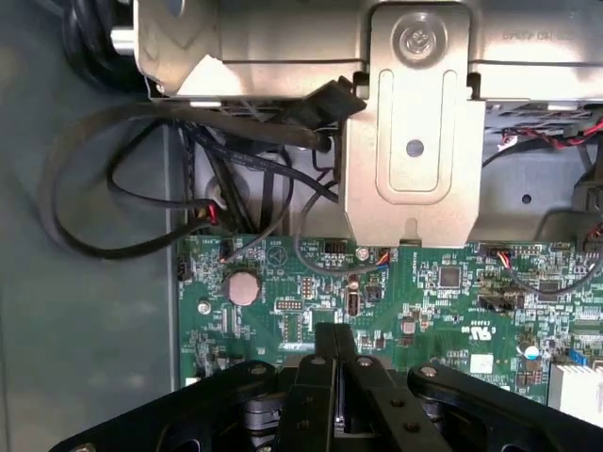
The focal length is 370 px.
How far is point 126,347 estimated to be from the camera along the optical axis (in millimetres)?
169

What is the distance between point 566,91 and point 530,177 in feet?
0.34

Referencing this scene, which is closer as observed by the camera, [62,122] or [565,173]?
[62,122]

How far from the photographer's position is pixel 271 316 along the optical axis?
0.22 m

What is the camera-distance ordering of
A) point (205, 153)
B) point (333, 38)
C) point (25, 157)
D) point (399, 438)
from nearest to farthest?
point (399, 438), point (25, 157), point (333, 38), point (205, 153)

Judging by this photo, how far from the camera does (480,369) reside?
0.727 feet

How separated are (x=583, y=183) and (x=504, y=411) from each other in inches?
4.99

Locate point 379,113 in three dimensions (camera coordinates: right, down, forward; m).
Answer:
(0.027, -0.041, 0.130)

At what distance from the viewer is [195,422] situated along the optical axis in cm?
8.5

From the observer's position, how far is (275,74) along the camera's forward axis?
0.435 ft

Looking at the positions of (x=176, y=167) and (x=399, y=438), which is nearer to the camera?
(x=399, y=438)

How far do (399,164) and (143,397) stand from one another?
168mm

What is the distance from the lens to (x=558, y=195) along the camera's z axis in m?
0.22

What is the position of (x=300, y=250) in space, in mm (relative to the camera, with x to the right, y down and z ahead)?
(-1, 12, 219)

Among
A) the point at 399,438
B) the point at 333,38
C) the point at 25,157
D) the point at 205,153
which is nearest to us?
the point at 399,438

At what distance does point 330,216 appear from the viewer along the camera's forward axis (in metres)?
0.23

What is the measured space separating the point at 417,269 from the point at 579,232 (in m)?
0.10

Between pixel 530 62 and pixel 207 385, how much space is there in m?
0.15

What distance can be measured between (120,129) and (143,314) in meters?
0.09

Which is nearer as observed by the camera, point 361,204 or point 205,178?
point 361,204

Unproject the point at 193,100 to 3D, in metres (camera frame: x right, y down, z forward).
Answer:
(-0.040, -0.048, 0.138)

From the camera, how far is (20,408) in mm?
105

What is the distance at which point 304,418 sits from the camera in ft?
0.26
